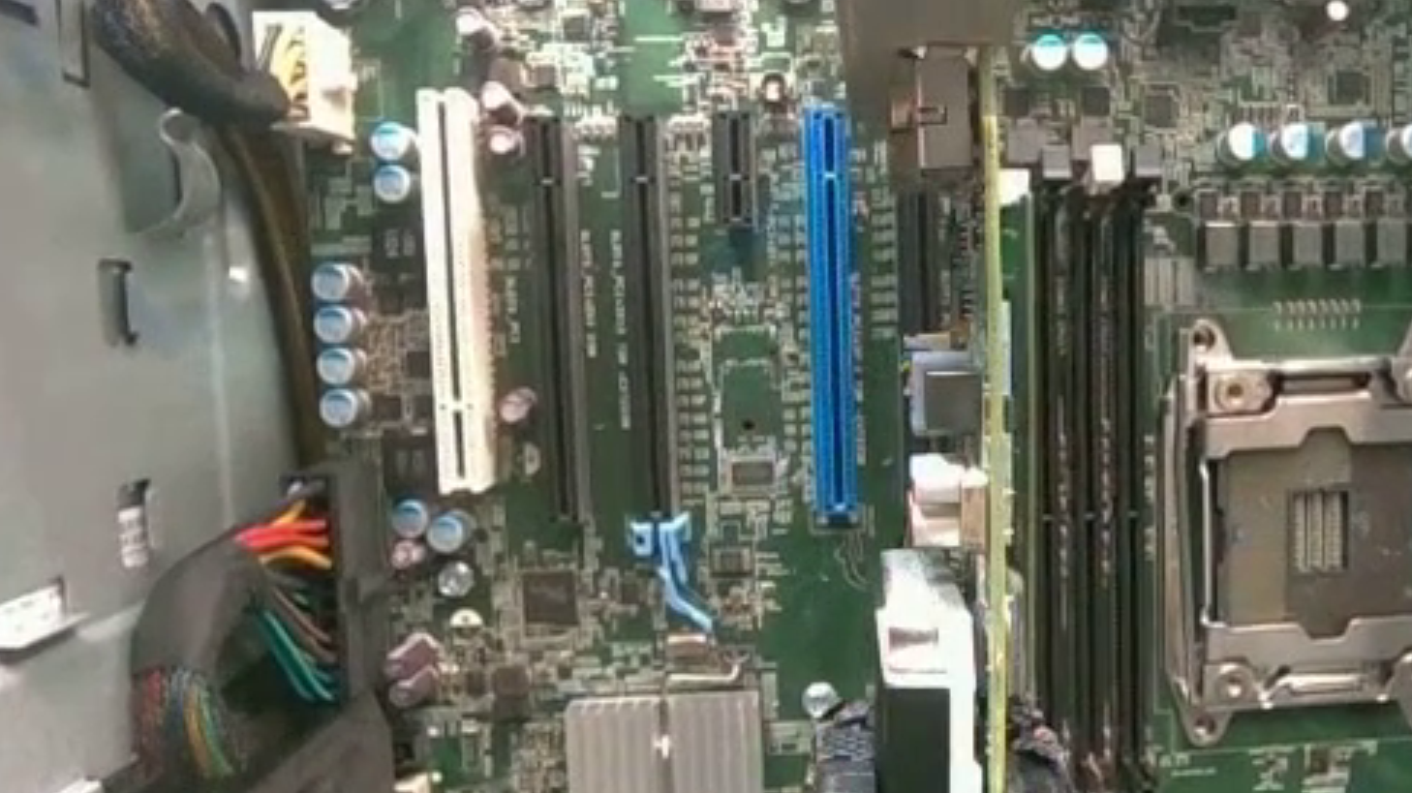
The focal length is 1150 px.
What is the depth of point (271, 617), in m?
0.218
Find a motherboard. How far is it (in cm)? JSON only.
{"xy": [643, 315], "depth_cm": 26.0}
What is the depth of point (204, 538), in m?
0.220
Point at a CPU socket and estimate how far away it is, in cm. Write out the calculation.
Pixel: (1317, 474)
Edge pixels: (1310, 361), (1317, 703)
Size in pixels = √((1317 − 1310)² + (703 − 361)²) = 342 px
True size ≈ 8.3 cm
Depth = focal length × true size ÷ size in pixels = 1150 × 8.3 ÷ 342 = 27.9 cm
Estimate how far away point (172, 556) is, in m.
0.209
